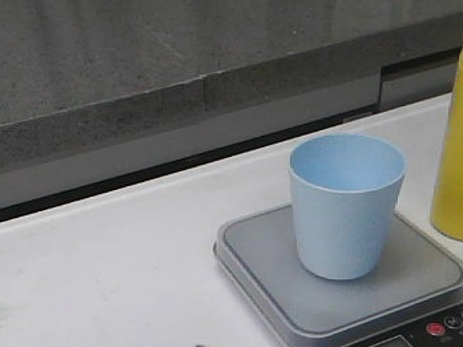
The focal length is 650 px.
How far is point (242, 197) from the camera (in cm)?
62.0
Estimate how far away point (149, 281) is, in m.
0.534
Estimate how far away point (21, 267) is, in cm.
56.1
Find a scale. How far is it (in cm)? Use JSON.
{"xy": [398, 341], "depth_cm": 43.4}
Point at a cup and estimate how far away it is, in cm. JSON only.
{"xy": [345, 174], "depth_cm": 46.4}
